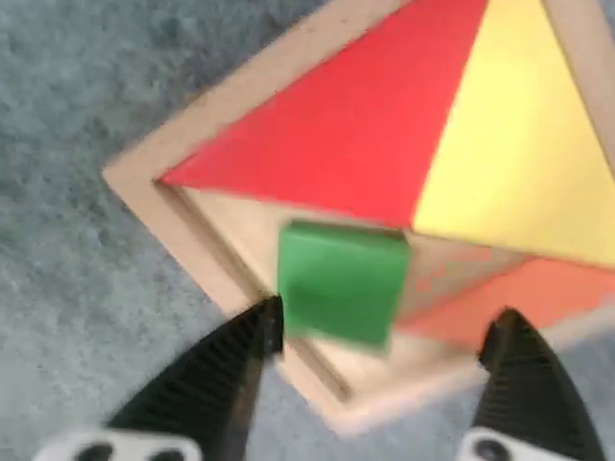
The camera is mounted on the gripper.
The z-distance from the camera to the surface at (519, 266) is 132 millimeters.
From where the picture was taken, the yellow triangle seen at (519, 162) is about 117 millimeters away.
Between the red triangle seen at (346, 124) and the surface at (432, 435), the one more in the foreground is the red triangle seen at (346, 124).
